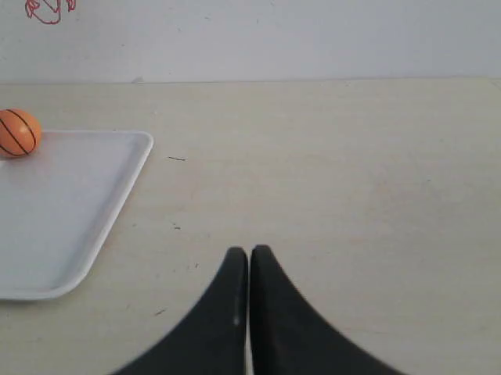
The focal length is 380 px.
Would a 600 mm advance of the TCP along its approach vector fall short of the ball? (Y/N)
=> N
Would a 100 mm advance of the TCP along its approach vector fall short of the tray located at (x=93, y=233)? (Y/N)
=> Y
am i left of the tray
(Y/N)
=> N
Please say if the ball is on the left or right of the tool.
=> left
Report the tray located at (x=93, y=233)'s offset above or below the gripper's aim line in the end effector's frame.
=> down by 97 mm
